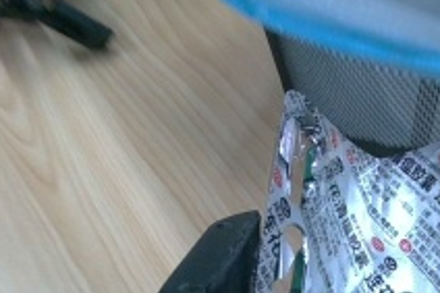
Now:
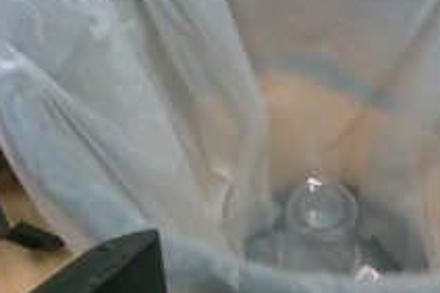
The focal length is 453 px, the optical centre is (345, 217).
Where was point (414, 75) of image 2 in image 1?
out of view
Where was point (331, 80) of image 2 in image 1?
out of view
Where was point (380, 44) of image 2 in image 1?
out of view
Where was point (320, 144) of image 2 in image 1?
out of view
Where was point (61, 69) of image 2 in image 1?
out of view
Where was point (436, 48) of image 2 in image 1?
out of view
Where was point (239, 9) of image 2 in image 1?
out of view
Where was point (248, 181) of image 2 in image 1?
out of view
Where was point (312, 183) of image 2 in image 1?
out of view
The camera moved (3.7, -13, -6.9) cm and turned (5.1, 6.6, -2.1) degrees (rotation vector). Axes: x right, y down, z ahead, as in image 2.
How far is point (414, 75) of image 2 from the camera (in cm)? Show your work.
Same point in image 1: out of view, so can't triangulate
Depth by eye: about 28.5 cm
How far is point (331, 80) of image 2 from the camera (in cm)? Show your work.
Same point in image 1: out of view, so can't triangulate
Depth by eye: about 31.3 cm
